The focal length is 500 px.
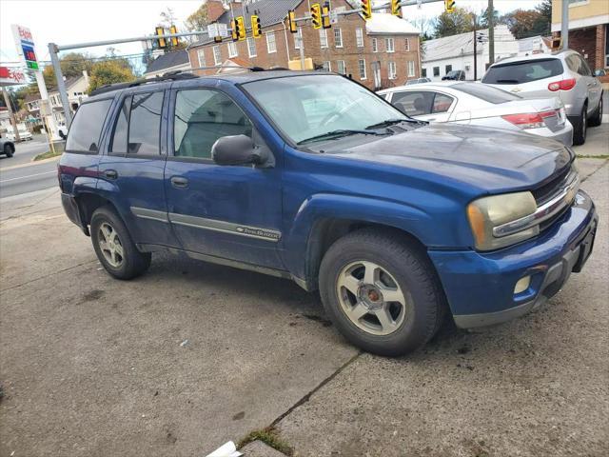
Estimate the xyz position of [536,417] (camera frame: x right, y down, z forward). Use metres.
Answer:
(1.13, 0.92, 2.46)

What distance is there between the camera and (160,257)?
5.72 meters

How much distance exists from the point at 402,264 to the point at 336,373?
79cm

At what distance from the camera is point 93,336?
3.90 meters

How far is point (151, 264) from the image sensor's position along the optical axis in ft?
18.1

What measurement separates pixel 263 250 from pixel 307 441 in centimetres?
142

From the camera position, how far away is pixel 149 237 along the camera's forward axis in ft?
14.6

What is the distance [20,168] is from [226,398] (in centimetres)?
2489

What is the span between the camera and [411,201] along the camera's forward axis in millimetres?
2693

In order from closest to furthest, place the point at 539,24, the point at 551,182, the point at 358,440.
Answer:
the point at 358,440
the point at 551,182
the point at 539,24

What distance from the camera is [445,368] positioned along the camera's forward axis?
295cm

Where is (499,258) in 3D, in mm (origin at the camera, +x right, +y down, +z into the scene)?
(993, 153, 2566)

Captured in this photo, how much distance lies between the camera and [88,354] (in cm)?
362

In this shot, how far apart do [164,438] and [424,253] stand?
1714 mm

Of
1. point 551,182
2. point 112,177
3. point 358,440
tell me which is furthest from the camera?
point 112,177

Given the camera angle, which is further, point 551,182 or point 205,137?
point 205,137

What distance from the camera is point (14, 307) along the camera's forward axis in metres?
4.75

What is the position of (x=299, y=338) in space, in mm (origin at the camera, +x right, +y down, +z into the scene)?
(-36, 760, 3477)

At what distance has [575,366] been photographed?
9.28ft

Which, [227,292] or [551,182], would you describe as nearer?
[551,182]

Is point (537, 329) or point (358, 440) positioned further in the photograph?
point (537, 329)

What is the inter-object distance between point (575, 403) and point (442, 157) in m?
1.46

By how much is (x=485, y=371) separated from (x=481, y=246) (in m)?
0.80
